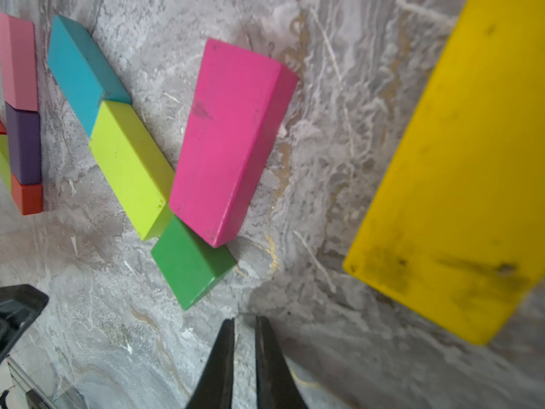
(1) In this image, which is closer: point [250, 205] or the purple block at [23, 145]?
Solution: point [250, 205]
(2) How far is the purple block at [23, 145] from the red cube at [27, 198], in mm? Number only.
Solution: 49
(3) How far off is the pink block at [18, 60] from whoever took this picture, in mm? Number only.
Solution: 150
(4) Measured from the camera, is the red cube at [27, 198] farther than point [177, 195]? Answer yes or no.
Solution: yes
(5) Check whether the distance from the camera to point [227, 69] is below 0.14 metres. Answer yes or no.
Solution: yes
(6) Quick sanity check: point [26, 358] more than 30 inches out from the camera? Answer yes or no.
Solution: no
